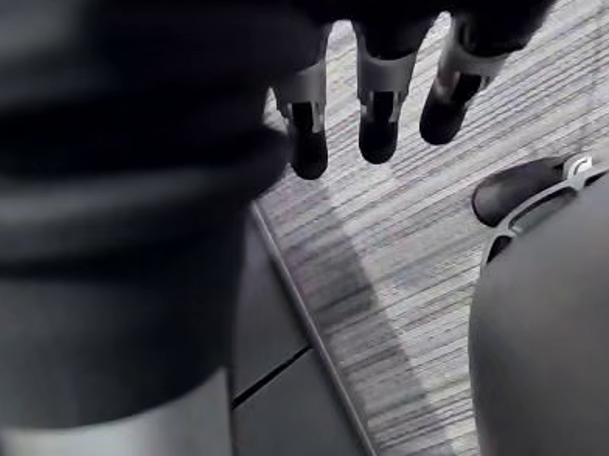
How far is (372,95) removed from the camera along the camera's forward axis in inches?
6.49

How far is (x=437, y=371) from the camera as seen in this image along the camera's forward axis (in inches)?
23.42

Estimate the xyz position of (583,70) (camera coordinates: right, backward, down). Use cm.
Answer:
(31.8, -53.6, -18.0)

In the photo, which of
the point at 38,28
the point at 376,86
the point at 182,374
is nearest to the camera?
the point at 38,28

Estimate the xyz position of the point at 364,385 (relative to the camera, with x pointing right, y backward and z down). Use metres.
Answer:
(0.081, -0.628, 0.216)

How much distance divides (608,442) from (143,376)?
0.227 ft

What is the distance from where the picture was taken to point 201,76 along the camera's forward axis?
0.052 meters

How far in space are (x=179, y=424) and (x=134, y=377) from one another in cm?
1.1

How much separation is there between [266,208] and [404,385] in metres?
0.310

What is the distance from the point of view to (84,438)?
0.064 metres

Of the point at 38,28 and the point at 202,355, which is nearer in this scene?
the point at 38,28

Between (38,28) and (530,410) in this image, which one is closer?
(38,28)

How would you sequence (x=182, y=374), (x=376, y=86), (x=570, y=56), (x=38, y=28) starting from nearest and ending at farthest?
(x=38, y=28)
(x=182, y=374)
(x=376, y=86)
(x=570, y=56)

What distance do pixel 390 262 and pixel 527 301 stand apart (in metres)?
0.501

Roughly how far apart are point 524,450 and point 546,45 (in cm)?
58.3

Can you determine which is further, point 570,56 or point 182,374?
point 570,56

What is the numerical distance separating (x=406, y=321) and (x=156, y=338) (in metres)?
0.574

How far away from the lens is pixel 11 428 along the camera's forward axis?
2.48 inches

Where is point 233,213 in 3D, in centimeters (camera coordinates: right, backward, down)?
(-1.0, -6.3, -0.2)

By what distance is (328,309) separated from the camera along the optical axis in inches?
25.37

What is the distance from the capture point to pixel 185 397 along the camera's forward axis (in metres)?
0.071

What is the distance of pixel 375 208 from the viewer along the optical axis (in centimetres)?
62.0

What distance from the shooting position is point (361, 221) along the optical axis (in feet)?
2.056
